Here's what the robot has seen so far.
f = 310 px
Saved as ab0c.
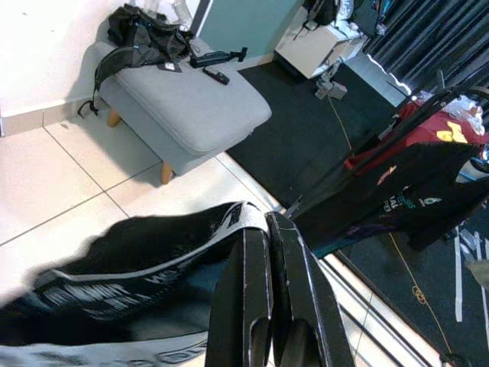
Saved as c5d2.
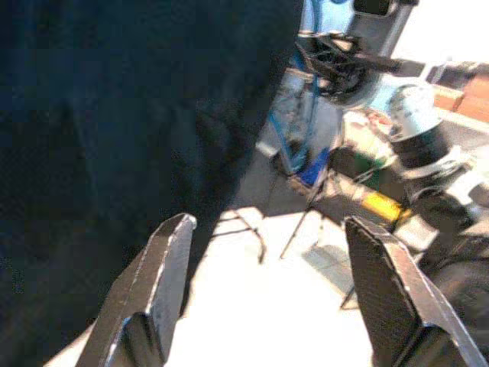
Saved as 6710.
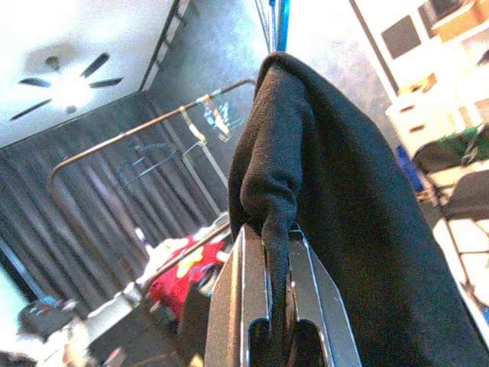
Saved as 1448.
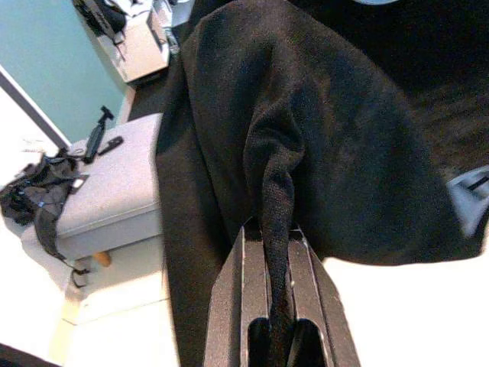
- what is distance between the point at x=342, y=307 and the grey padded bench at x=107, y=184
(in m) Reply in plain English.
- It comes to 1.037 m.
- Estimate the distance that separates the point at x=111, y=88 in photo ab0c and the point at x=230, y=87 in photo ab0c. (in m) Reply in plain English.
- They're about 0.420 m apart.
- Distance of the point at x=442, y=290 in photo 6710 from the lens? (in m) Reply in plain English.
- 0.095 m from the camera.
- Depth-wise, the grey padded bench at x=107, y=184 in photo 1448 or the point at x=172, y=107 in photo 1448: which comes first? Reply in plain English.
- The point at x=172, y=107 in photo 1448, I think.
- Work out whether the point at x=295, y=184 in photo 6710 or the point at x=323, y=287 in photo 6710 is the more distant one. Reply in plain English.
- It's the point at x=295, y=184 in photo 6710.
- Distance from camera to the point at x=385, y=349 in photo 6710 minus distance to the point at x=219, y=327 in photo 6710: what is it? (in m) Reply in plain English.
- 0.023 m.
